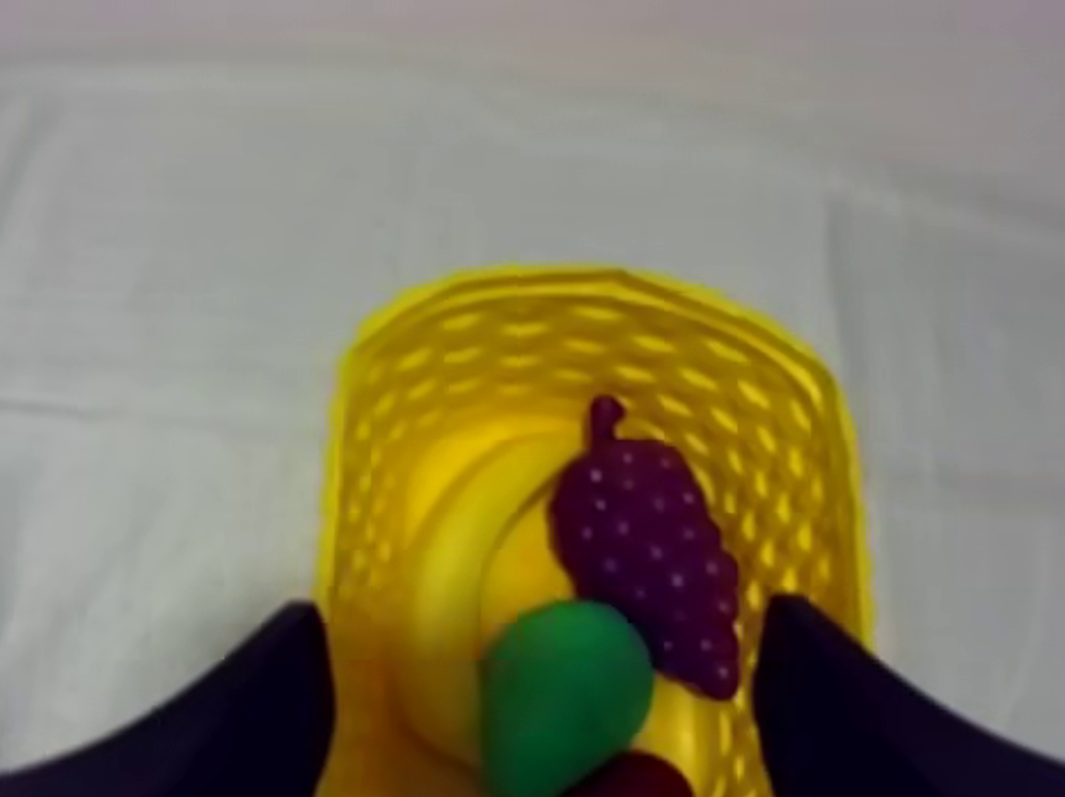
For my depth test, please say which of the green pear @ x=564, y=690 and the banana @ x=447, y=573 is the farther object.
the banana
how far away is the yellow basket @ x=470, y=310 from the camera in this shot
around 30 centimeters
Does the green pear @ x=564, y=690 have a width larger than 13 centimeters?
no
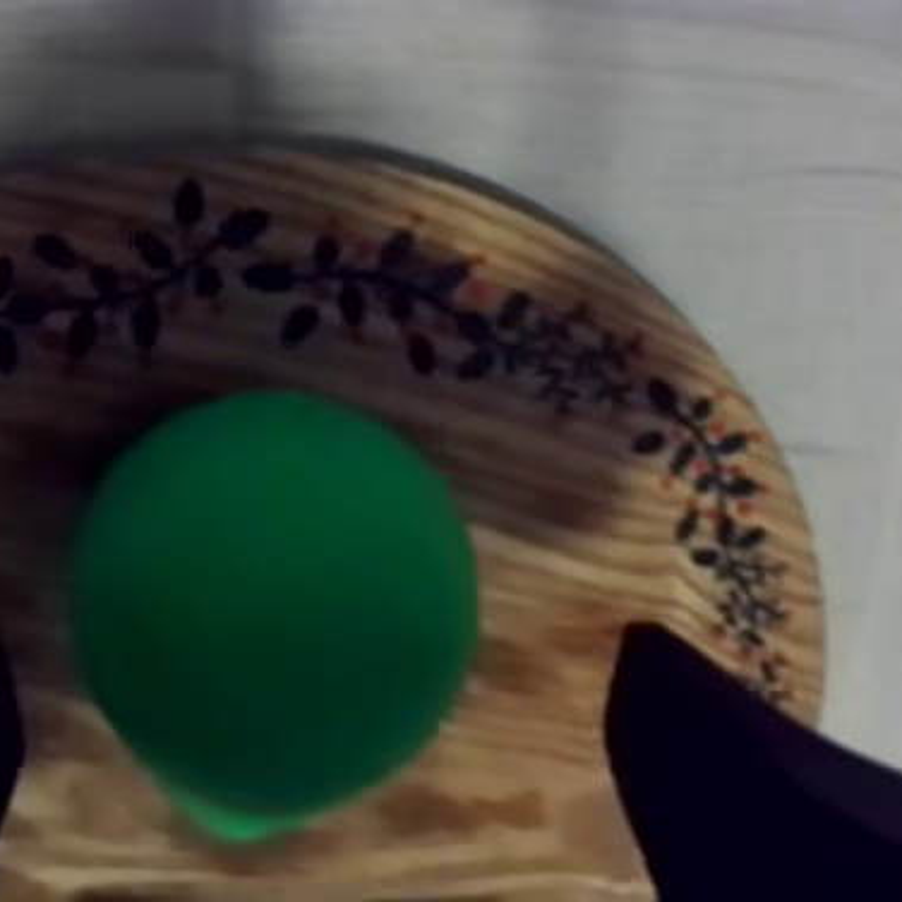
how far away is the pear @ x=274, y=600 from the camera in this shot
around 12 centimeters
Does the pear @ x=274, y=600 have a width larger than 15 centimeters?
no
